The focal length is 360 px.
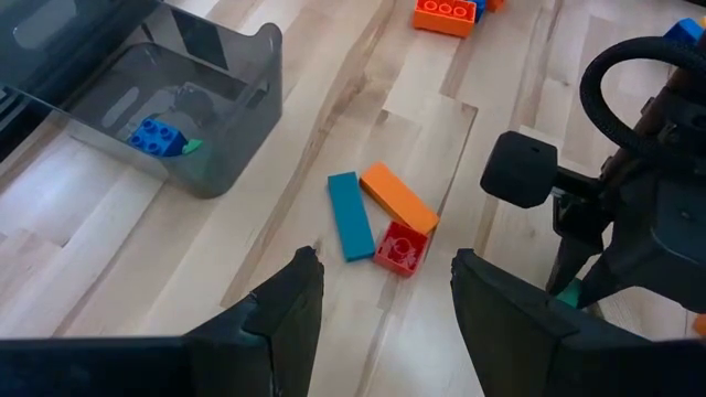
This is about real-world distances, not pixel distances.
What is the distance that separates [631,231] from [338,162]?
217mm

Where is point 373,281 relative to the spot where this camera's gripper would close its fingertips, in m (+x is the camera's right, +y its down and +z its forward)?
(0.003, 0.043, 0.171)

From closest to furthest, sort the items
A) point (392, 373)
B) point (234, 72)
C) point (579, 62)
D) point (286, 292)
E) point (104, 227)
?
point (286, 292) → point (392, 373) → point (104, 227) → point (234, 72) → point (579, 62)

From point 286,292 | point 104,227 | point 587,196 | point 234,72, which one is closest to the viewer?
point 286,292

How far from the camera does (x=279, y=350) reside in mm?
63

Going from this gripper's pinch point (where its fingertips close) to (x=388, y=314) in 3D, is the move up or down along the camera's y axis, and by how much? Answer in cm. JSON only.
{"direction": "down", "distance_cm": 6.7}

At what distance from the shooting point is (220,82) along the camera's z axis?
1.143 ft

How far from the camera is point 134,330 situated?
256mm

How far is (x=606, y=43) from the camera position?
1.333 ft

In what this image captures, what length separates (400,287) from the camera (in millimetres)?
280

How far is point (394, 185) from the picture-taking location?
11.82 inches

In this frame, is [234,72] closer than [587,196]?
No

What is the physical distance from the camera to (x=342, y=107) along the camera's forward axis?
347 mm

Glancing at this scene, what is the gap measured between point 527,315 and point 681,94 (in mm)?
181

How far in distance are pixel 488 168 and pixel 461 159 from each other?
0.367ft

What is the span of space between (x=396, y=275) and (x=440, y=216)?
6.5cm

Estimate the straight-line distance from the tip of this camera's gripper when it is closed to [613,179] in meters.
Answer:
0.173

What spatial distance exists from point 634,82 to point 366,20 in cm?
30.0

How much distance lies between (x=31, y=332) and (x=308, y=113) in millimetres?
272

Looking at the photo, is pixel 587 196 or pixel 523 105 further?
pixel 523 105

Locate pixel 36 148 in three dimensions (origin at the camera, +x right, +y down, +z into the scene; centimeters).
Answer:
(-27.9, -4.7, 30.9)

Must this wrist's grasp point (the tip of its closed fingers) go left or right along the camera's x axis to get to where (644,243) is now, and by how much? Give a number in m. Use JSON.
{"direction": "right", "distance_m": 0.121}

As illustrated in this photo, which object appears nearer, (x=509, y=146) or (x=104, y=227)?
(x=509, y=146)

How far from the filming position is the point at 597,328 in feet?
0.201

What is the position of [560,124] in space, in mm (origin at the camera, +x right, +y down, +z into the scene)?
(205, -78, 355)

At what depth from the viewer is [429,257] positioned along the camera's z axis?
291 millimetres

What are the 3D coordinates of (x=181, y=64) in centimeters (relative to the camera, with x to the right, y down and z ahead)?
(-17.4, -13.8, 35.4)
